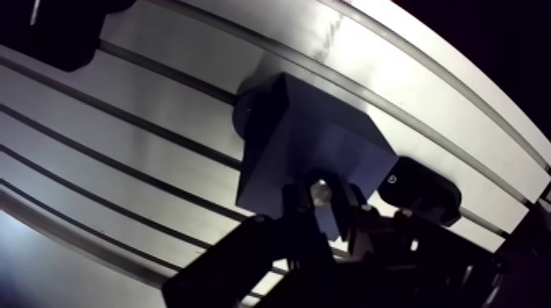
| depth reading for the spot at pixel (125, 288) | 32.6 centimetres |
| depth reading for the spot at pixel (199, 100) | 23.7 centimetres |
| depth reading for the spot at pixel (145, 265) | 32.5 centimetres |
| depth reading for the spot at pixel (324, 20) | 20.7 centimetres |
